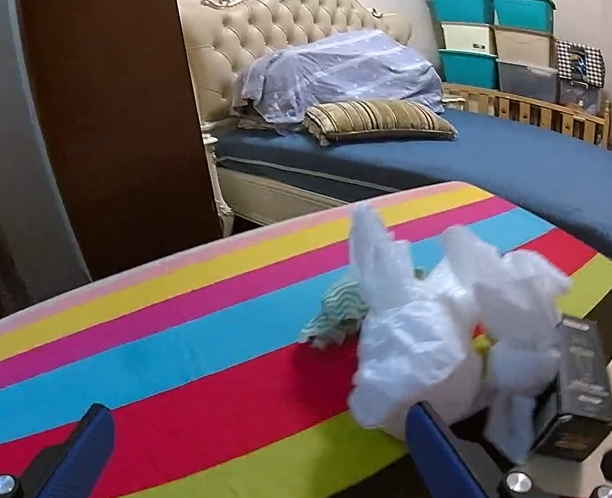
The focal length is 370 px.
Estimate how far from the lens the teal rag seen at [337, 311] is. Use mm. No need to be exact. Just the number.

223

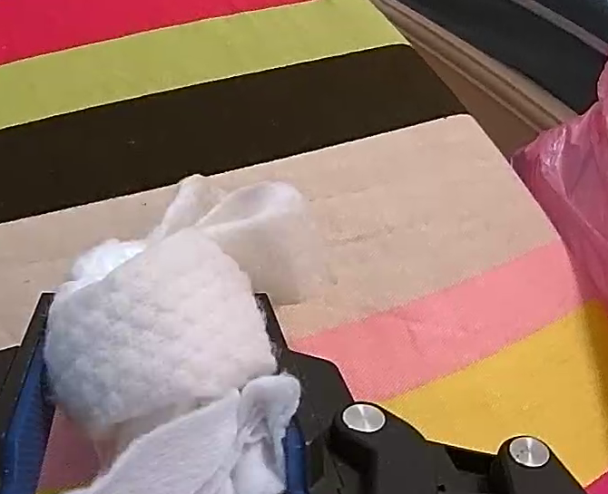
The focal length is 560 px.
Estimate how far from the lens pixel [223, 478] is. Use mm. No need to be exact. Just the number.

77

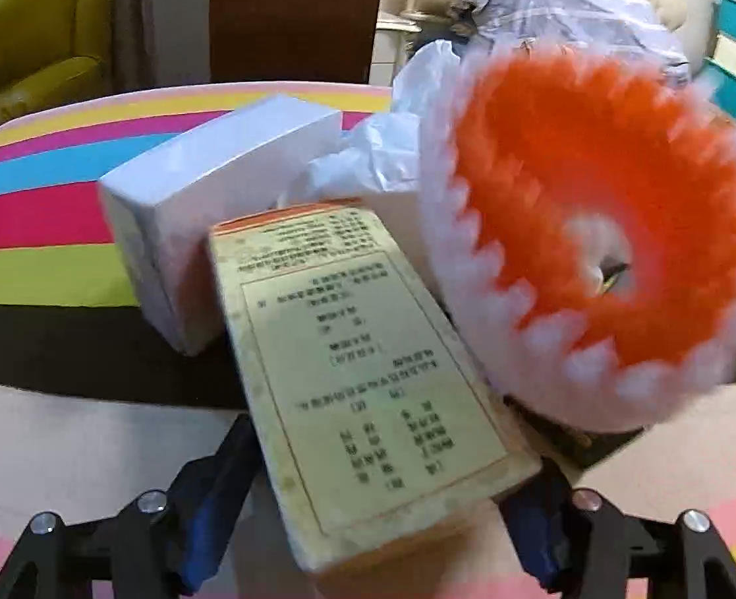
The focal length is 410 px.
Estimate how far from the lens the striped table seen at [42, 413] is. Use mm. No need to be exact. Just the number.

118

